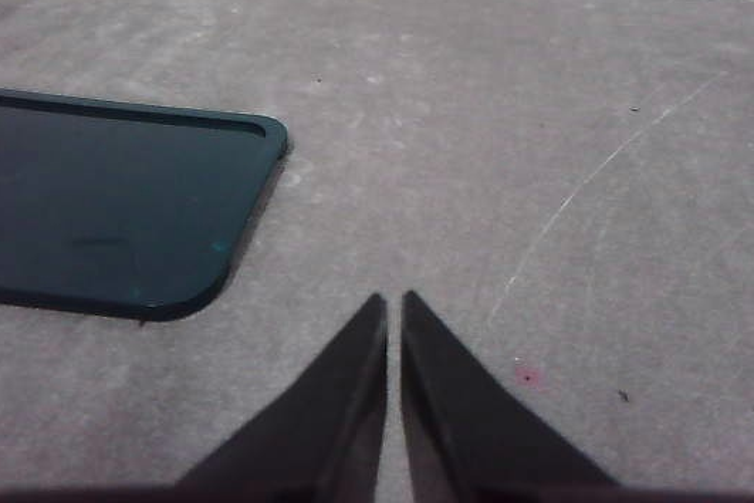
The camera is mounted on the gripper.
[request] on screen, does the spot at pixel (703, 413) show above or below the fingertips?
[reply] below
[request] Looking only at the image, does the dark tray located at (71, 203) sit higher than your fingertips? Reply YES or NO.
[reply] YES
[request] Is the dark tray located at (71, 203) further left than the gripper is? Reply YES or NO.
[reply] YES
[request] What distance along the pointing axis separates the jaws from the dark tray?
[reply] 187 millimeters
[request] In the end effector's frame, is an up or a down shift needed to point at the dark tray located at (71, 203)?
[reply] down
